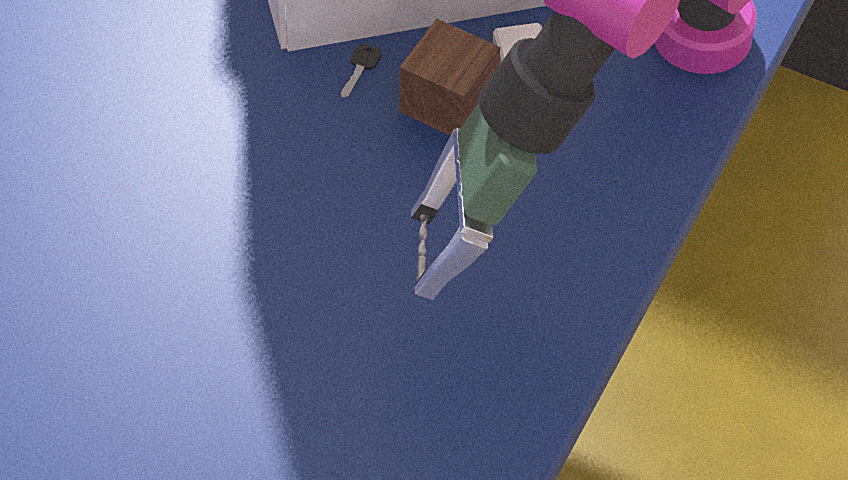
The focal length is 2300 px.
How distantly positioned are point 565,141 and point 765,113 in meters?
0.942

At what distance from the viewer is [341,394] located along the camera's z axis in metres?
1.601

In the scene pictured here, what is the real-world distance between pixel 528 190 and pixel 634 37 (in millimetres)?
322

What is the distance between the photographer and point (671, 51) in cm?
176.2

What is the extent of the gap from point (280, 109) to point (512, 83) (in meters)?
0.342

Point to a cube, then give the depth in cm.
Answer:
[445, 76], 169.5 cm

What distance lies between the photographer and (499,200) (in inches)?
58.12

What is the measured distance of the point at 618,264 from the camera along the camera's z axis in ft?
5.472

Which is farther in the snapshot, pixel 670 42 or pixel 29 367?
pixel 670 42

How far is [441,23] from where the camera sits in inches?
67.90

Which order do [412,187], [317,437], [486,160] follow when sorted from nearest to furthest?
[486,160] < [317,437] < [412,187]

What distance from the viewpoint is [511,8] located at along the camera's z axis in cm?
180.1

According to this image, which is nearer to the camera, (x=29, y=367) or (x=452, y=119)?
(x=29, y=367)

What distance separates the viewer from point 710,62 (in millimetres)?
1756

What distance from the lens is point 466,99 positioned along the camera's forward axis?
169.4 cm

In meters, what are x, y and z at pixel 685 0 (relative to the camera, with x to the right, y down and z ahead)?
(0.197, -0.181, 1.738)

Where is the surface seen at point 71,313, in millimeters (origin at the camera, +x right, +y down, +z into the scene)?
(-250, 52, 1636)
